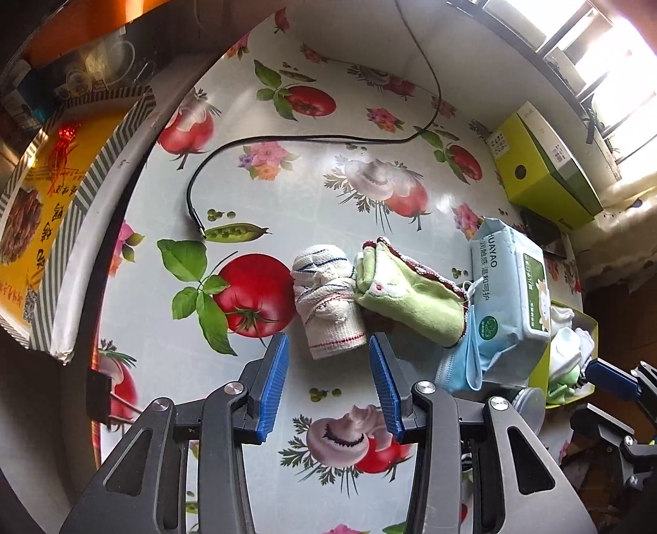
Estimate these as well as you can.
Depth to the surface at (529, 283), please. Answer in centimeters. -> Roughly 19.3 centimeters.
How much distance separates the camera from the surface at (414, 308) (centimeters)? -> Roughly 17.5 centimeters.
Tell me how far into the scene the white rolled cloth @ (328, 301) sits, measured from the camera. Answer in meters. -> Roughly 0.165 meters.
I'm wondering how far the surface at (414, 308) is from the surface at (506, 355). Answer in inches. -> Roughly 4.8 inches.
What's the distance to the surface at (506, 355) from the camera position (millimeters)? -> Roughly 189 millimeters.
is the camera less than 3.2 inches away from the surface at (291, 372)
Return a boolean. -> False
